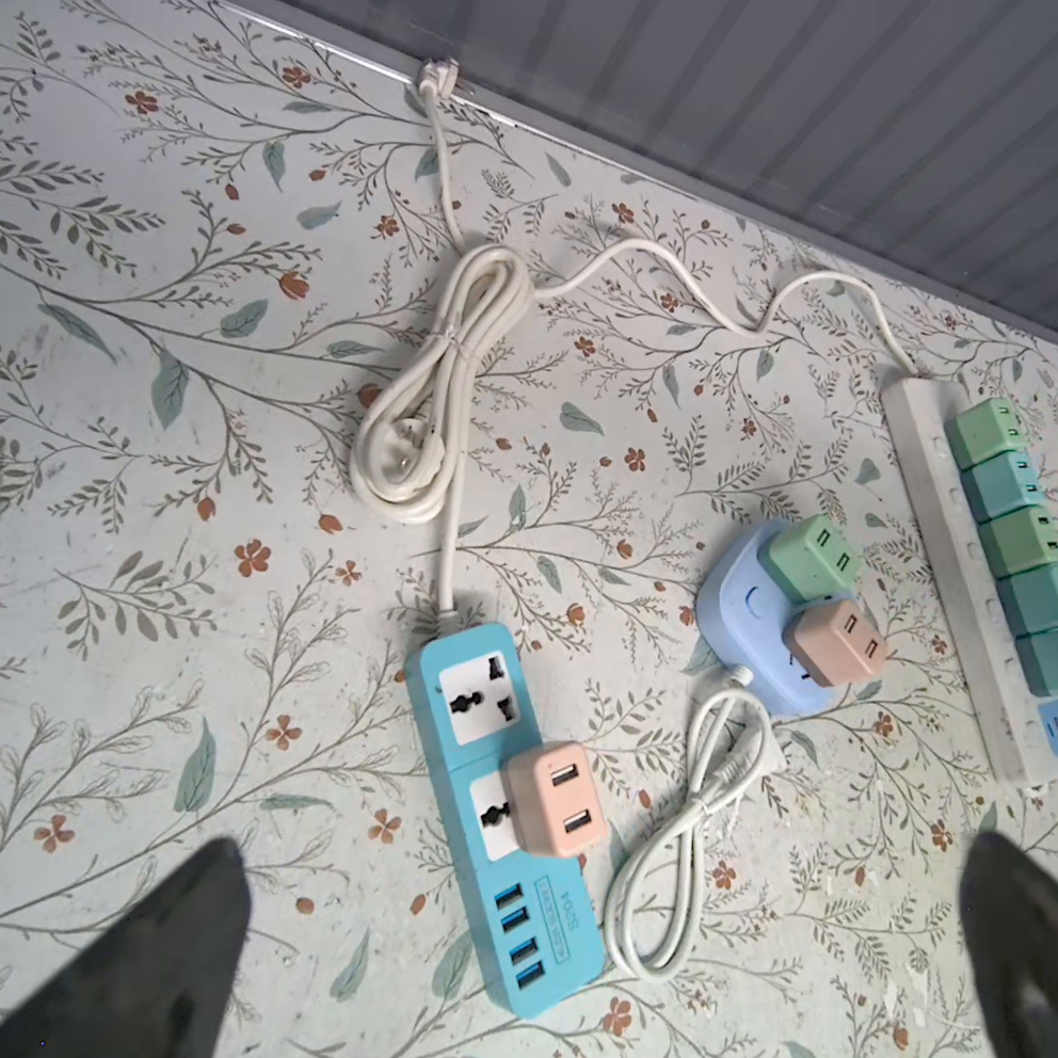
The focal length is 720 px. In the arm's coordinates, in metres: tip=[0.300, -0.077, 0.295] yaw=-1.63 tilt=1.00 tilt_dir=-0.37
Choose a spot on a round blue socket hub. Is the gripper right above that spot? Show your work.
Round blue socket hub: pixel (740, 608)
Where the gripper would land: (322, 866)
Offset right in the picture ~ 0.219 m
Offset up in the picture ~ 0.127 m
Picture right, in the arm's axes = (cos(yaw), sin(yaw)) = (cos(-1.63), sin(-1.63)) = (-0.059, -0.998)
Picture up, in the arm's axes = (-sin(yaw), cos(yaw)) = (0.998, -0.059)
Move = offset right * picture right + offset up * picture up = 0.219 * (-0.059, -0.998) + 0.127 * (0.998, -0.059) = (0.114, -0.226) m
New position = tip + move = (0.300, -0.077) + (0.114, -0.226) = (0.414, -0.303) m
Length of the move = sqrt(0.114**2 + (-0.226)**2) = 0.253 m
Lined up (within 0.02 m)? 0.253 >= 0.02, so no
